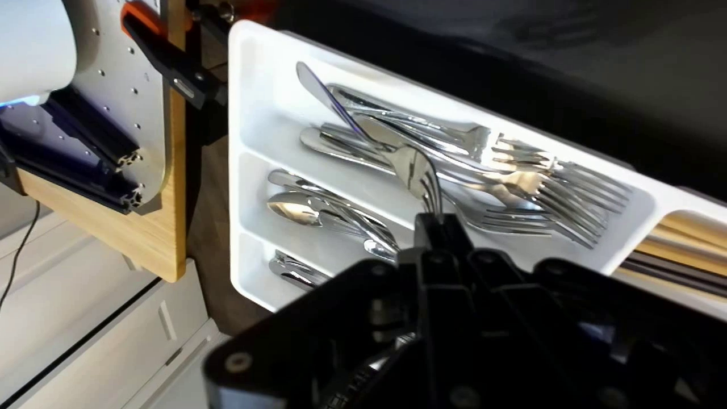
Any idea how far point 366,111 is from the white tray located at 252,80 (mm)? 86 millimeters
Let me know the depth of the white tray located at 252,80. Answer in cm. 30.5 centimeters
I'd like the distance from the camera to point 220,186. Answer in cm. 170.1 centimeters
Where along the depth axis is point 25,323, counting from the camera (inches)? 58.8 inches
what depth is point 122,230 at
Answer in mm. 563 millimeters
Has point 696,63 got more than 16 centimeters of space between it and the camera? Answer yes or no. yes
